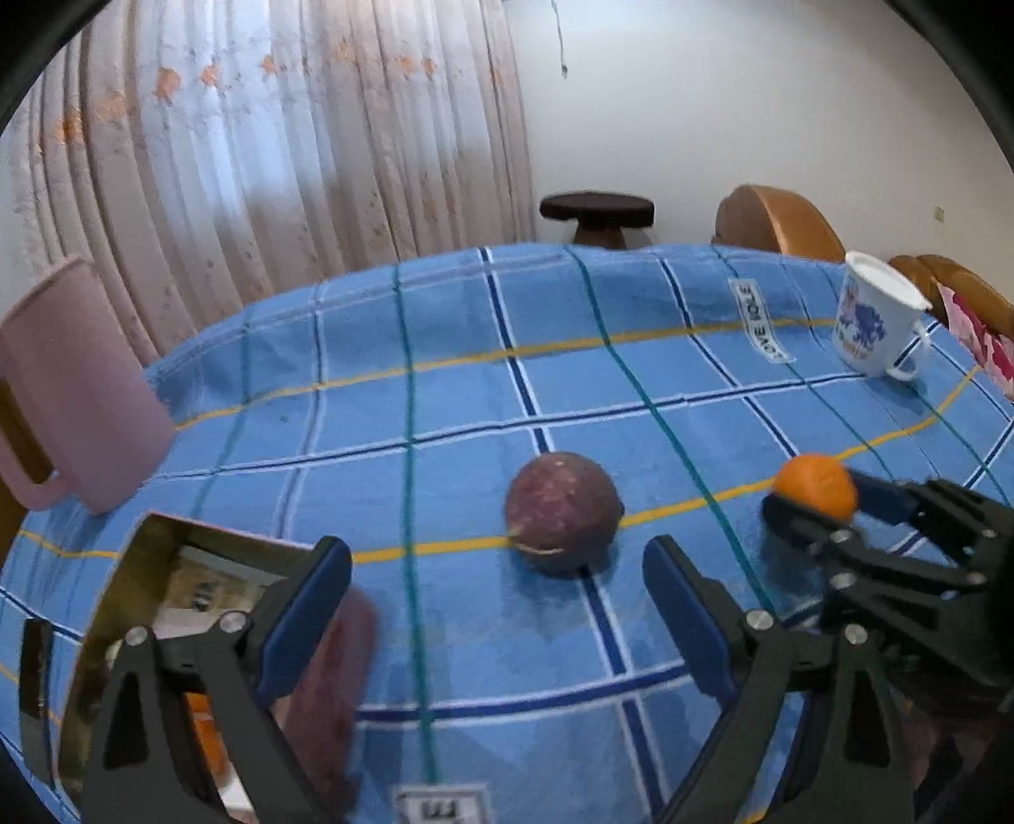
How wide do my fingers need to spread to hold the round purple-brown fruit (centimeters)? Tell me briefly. Somewhere near 4.7 centimetres.
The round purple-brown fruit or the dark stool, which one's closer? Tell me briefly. That would be the round purple-brown fruit.
